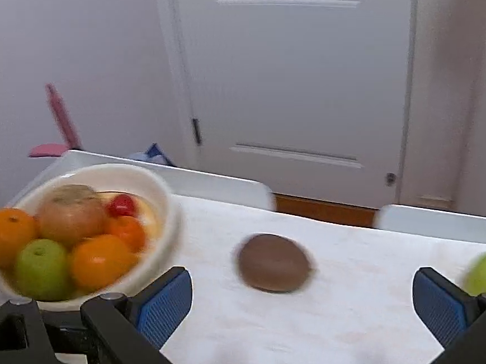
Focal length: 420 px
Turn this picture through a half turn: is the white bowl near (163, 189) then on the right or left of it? Right.
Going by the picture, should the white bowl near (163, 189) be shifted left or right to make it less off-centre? Right.
